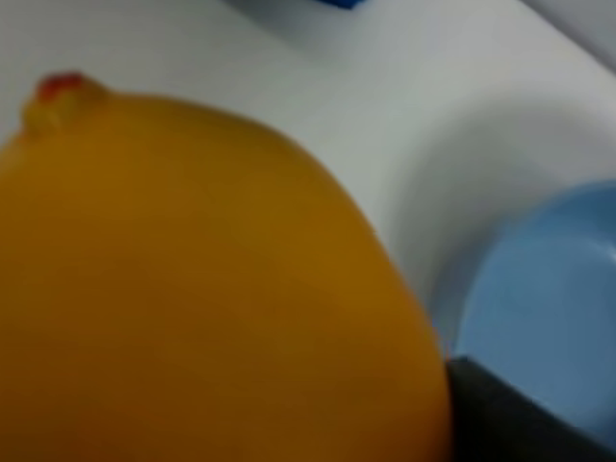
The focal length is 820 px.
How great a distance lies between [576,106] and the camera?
288mm

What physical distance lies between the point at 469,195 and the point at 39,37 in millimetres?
153

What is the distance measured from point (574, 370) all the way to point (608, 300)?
27 millimetres

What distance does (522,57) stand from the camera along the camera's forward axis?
0.288 meters

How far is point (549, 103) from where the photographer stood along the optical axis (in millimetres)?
287

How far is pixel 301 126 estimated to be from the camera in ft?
0.918

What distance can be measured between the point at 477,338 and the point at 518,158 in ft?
0.211

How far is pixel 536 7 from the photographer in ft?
0.957

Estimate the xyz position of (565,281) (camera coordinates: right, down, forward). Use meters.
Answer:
(0.088, 0.017, 0.279)

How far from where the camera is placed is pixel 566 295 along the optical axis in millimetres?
279

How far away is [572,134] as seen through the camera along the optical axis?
287mm

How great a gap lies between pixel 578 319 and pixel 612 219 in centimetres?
3.6

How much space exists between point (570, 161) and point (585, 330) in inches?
2.31

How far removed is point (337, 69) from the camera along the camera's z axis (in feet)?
0.927

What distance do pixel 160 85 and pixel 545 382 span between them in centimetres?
16.2

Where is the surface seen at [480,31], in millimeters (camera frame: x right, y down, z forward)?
(61, -70, 288)

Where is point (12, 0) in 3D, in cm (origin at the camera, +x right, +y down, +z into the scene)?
(-9.7, -7.6, 27.7)

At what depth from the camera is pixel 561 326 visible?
0.277 meters
